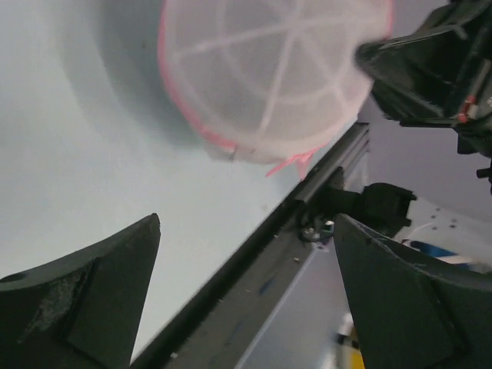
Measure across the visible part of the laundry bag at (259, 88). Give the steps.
Real size: about 13.9 cm
Endpoints: (165, 88), (369, 88)
Size in pixels = 369 - 165 = 204 px
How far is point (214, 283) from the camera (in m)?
0.357
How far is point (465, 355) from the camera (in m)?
0.063
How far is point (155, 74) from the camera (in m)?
0.251
